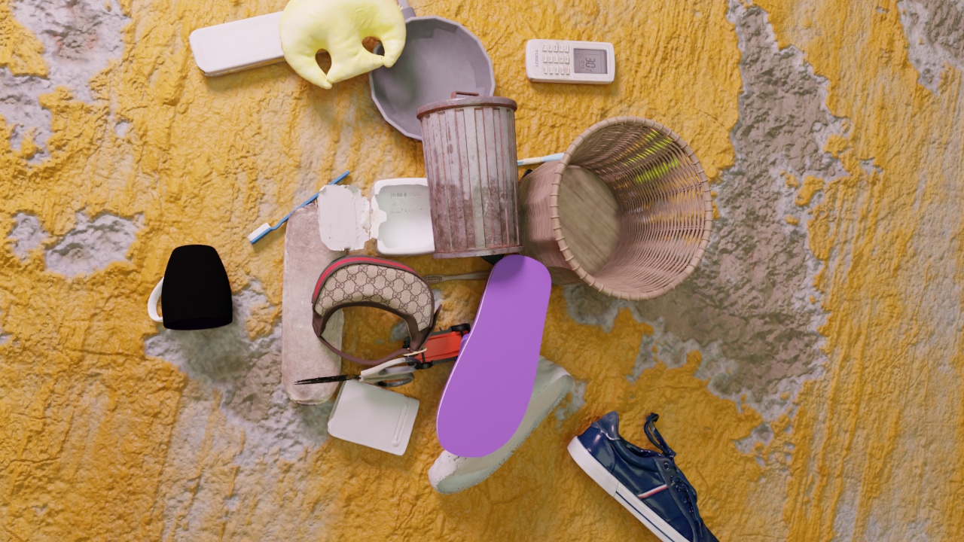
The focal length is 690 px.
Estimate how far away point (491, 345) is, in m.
0.877
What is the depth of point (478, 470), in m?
0.938
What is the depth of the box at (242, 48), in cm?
94.5
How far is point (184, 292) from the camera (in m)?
0.858
